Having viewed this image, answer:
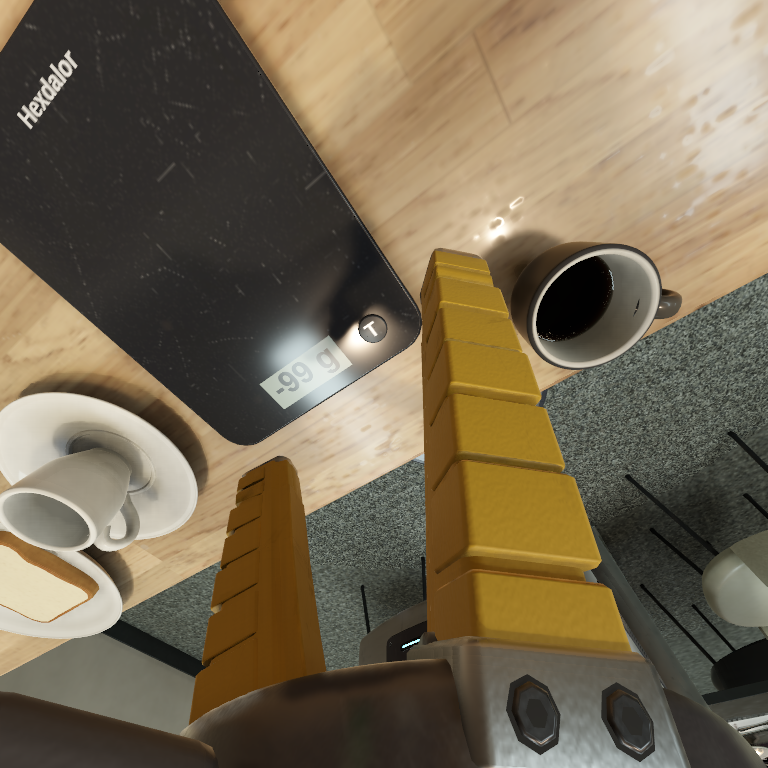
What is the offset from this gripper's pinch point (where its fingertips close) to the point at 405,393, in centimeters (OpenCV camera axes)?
(0.6, -1.4, 10.5)

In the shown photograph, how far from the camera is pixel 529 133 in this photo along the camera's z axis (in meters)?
0.171

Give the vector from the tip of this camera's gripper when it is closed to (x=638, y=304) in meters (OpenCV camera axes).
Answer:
(0.117, -0.060, 0.025)

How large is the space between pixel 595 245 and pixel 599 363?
59mm

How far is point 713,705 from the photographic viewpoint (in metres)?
0.892

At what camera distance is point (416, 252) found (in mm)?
199

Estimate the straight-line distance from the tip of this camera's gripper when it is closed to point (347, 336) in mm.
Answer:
89

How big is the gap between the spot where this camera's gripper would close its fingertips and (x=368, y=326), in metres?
0.083

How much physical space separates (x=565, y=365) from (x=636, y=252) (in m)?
0.057

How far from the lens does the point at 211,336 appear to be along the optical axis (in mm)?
205

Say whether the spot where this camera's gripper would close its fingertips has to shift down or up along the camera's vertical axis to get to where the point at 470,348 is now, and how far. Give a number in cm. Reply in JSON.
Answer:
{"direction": "up", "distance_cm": 2.7}

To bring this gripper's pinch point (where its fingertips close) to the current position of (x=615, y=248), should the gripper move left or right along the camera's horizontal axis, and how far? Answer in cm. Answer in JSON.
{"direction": "right", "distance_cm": 9.2}

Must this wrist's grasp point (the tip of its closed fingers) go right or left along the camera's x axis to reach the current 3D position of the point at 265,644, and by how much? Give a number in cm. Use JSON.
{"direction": "left", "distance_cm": 3.7}

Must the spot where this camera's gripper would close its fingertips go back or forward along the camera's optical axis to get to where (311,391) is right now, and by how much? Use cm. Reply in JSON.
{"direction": "forward", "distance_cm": 8.4}

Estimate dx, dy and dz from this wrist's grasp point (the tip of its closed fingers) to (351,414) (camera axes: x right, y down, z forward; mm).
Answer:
(-35, 3, 114)

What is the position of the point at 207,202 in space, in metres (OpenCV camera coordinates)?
(-0.092, -0.094, 0.171)

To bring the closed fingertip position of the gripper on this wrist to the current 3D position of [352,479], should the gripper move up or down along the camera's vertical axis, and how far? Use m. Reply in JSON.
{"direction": "down", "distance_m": 0.062}

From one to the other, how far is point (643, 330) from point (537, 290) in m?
0.059

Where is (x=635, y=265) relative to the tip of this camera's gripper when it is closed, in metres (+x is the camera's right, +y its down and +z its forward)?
(0.107, -0.075, 0.013)

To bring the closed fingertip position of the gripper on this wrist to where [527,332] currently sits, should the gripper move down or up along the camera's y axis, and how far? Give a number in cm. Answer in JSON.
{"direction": "up", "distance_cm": 4.6}
